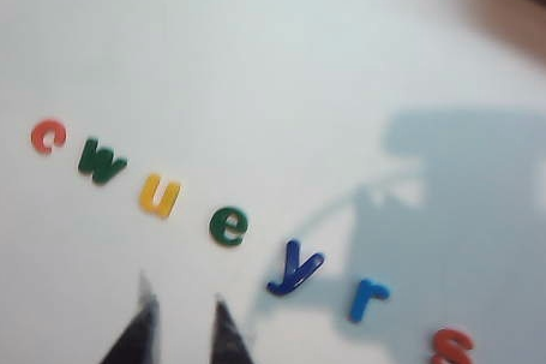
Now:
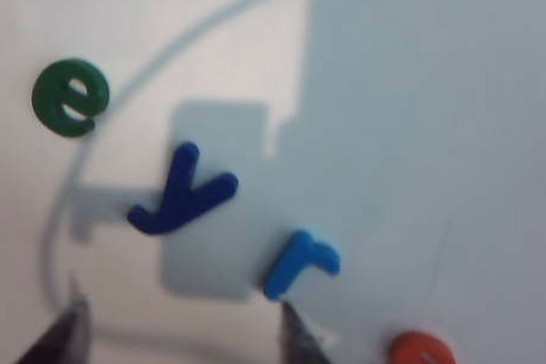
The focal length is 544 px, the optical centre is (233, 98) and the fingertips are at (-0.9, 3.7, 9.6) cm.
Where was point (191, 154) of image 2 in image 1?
[295, 245]
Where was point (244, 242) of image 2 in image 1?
[334, 293]
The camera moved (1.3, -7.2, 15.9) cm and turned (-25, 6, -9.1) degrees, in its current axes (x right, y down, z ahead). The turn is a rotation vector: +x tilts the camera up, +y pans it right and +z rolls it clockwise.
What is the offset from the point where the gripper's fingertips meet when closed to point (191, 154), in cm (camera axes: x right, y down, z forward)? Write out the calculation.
Match in image 1: (295, 245)
Lens distortion: small
Without the rotation = (295, 245) rotated by (25, -6, 9.1) degrees = (232, 7)
Shift in y = 7 - 154 = -147 px
Pixels from centre = 7 - 98 = -91 px
Depth = (focal length × move down - pixels from centre × move ahead) / shift = (544 × (-7.2) - (-91) × 15.9) / (-147) = (-3916.8 - (-1446.9)) / (-147) = -2469.9 / (-147) = 16.8 cm
Right of the camera = (x - centre x) × depth / focal length = (191 - 233) × 16.8 / 544 = -1.3 cm
Down from the camera = (y - centre y) × depth / focal length = (154 - 98) × 16.8 / 544 = 1.7 cm
Offset = (right, down, depth) - fingertips = (-1.3, 1.7, 16.8) - (-0.9, 3.7, 9.6) = (-0.4, -2.0, 7.2) cm
Between the fingers? no
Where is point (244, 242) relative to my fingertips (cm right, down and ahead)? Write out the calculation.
Match in image 1: (334, 293)
Lens distortion: small
Without the rotation = (334, 293) rotated by (25, -6, 9.1) degrees = (260, 56)
Shift in y = 56 - 242 = -186 px
Pixels from centre = 56 - 98 = -42 px
Depth = (focal length × move down - pixels from centre × move ahead) / shift = (544 × (-7.2) - (-42) × 15.9) / (-186) = (-3916.8 - (-667.8)) / (-186) = -3249 / (-186) = 17.5 cm
Right of the camera = (x - centre x) × depth / focal length = (244 - 233) × 17.5 / 544 = 0.4 cm
Down from the camera = (y - centre y) × depth / focal length = (242 - 98) × 17.5 / 544 = 4.6 cm
Offset = (right, down, depth) - fingertips = (0.4, 4.6, 17.5) - (-0.9, 3.7, 9.6) = (1.3, 0.9, 7.9) cm
Between the fingers? no
